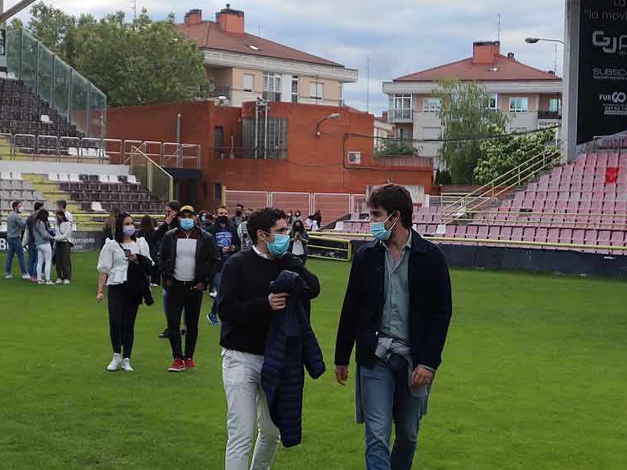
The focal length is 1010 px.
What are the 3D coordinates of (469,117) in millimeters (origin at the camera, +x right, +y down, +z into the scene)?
(9456, -7172, 61699)

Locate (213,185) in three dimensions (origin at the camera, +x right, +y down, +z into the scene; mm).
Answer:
(-4241, -2100, 42310)

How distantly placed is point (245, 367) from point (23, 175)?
31231 millimetres

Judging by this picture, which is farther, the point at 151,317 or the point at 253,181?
the point at 253,181

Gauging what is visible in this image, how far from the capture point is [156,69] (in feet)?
194

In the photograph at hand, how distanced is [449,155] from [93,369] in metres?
49.0

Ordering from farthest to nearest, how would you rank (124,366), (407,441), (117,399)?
(124,366), (117,399), (407,441)

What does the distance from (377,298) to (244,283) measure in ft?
2.76

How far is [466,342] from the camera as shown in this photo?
13944 mm

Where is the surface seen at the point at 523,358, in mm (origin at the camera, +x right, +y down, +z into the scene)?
(2613, 1537, 12713)

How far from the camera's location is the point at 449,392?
10213 mm

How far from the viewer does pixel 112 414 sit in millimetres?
8855

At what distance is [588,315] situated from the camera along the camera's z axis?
17715 mm

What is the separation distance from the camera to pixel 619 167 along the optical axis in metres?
33.1

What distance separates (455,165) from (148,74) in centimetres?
1861

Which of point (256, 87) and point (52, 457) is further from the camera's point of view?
point (256, 87)

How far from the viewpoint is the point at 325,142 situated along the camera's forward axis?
44292 mm

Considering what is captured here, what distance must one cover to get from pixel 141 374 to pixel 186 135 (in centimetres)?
3329

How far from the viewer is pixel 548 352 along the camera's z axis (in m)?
13.3

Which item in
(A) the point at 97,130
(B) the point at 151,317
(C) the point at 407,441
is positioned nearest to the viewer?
(C) the point at 407,441

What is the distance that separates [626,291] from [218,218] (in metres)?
9.59

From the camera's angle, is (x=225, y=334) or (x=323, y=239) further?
(x=323, y=239)

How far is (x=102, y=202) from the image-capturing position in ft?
117
